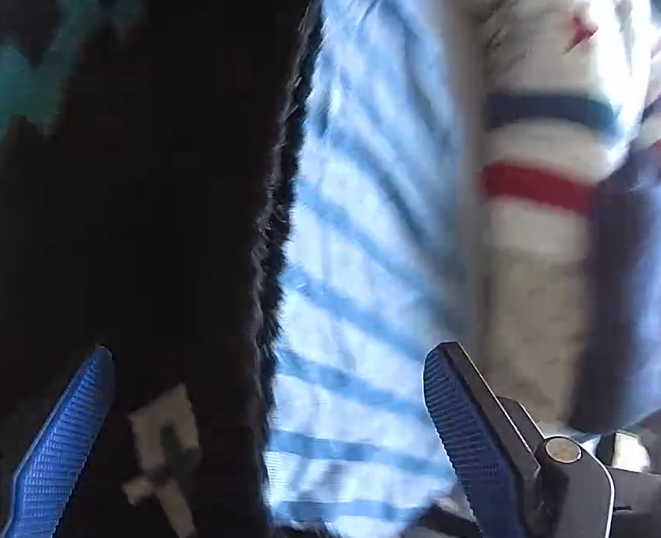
What's the camera depth reading for point (173, 29) (centimetres)? No need to be exact. Say it as you would aloud. fifteen centimetres
Checking: how far is point (69, 176) from point (401, 148) (centimetres)? No need to be exact. Say it as you would aloud. twenty-two centimetres
Of point (401, 148) and point (569, 353), which lies nearer to the camera? point (401, 148)
Please verify whether the lens is less than 30 centimetres from point (69, 176). Yes or no? yes
